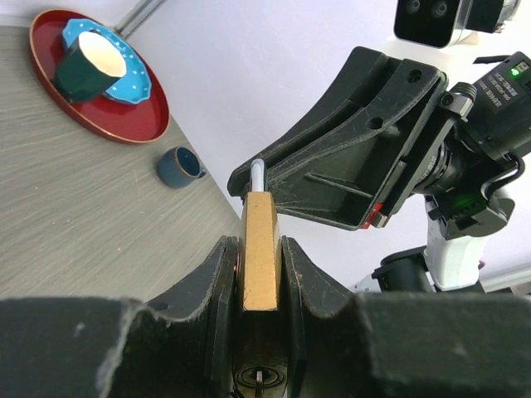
For a 8 in opening, is the small dark cup near <179, 167> narrow enough?
=> yes
Please tell me how long the green cup near <91, 66> is.
=> 4.9 in
Quick check: how far is the small dark cup near <179, 167> from the green cup near <91, 66>?
=> 9.5 in
